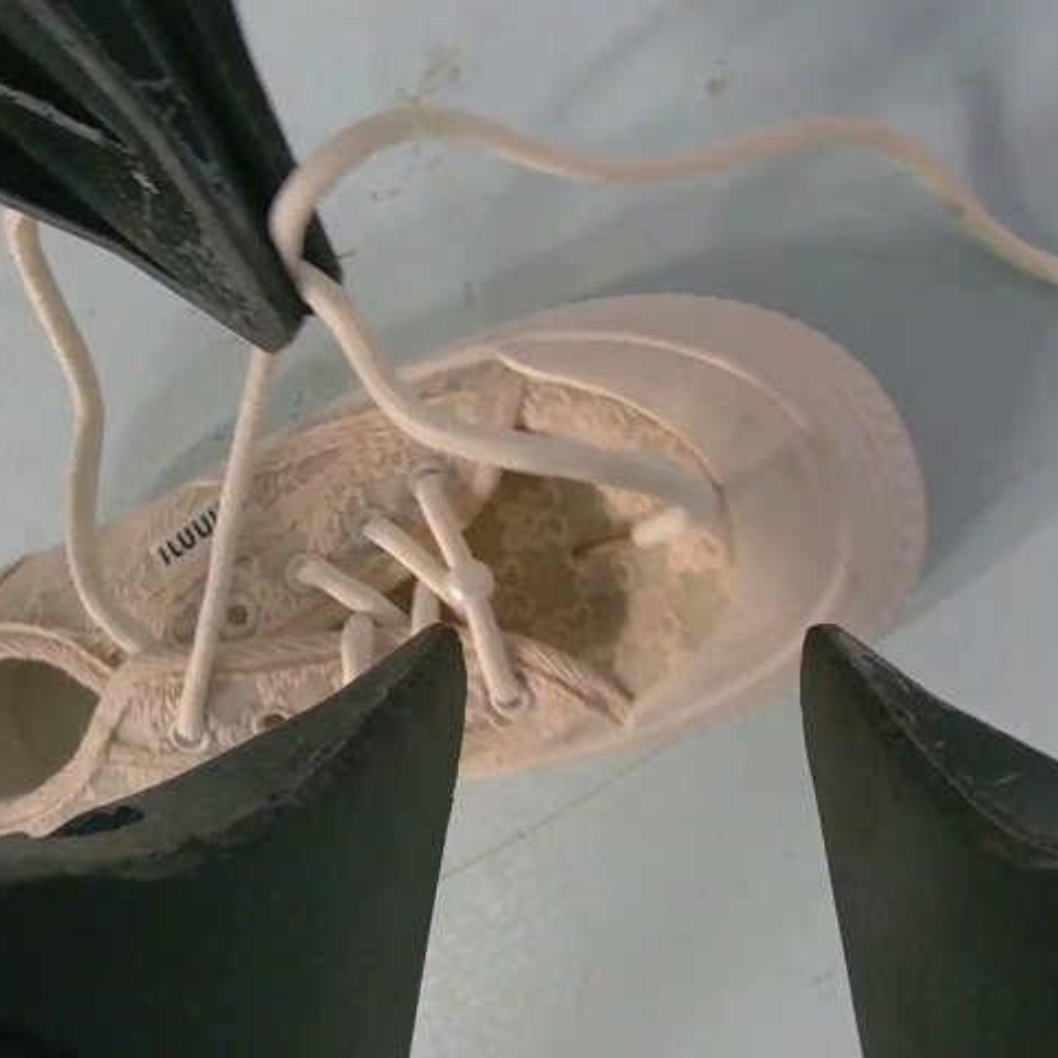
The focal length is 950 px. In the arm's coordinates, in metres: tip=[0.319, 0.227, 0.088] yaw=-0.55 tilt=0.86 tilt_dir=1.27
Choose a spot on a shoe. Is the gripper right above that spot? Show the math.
Shoe: pixel (620, 490)
Spot straight below the gripper: (679, 613)
Offset right in the image ≈ -0.014 m
Offset up in the image ≈ 0.023 m
Image right, in the arm's axes = (cos(yaw), sin(yaw)) = (cos(-0.55), sin(-0.55)) = (0.853, -0.523)
Image up, in the arm's axes = (-sin(yaw), cos(yaw)) = (0.523, 0.853)
Move = offset right * image right + offset up * image up = -0.014 * (0.853, -0.523) + 0.023 * (0.523, 0.853) = (0.000, 0.027) m
Goal = tip + move = (0.319, 0.227) + (0.000, 0.027) = (0.319, 0.254) m
Length of the move = sqrt(0.000^2 + 0.027^2) = 0.027 m
Lined up (within 0.02 m)? 0.027 >= 0.02, so no
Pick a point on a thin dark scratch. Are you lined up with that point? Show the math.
Thin dark scratch: pixel (607, 783)
Spot straight below the gripper: (679, 613)
Offset right in the image ≈ -0.031 m
Offset up in the image ≈ -0.052 m
Image right, in the arm's axes = (cos(yaw), sin(yaw)) = (cos(-0.55), sin(-0.55)) = (0.853, -0.523)
Image up, in the arm's axes = (-sin(yaw), cos(yaw)) = (0.523, 0.853)
Move = offset right * image right + offset up * image up = -0.031 * (0.853, -0.523) + (-0.052) * (0.523, 0.853) = (-0.054, -0.028) m
Goal = tip + move = (0.319, 0.227) + (-0.054, -0.028) = (0.265, 0.199) m
Length of the move = sqrt((-0.054)^2 + (-0.028)^2) = 0.061 m
Lined up (within 0.02 m)? 0.061 >= 0.02, so no
